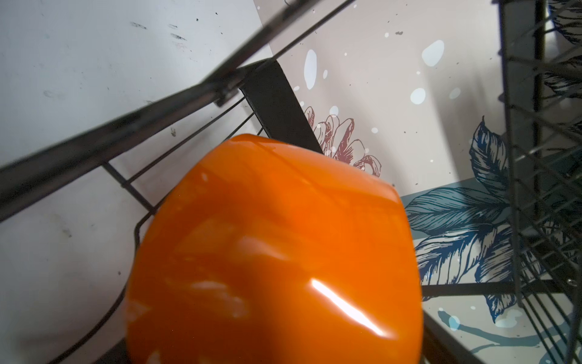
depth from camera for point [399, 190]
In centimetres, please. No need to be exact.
39 centimetres.
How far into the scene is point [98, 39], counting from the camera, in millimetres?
135 millimetres.
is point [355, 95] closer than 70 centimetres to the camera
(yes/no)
Yes.
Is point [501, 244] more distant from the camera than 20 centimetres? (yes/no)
Yes.
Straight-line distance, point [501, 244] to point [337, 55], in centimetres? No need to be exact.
42 centimetres.
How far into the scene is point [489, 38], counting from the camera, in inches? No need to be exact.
12 inches.
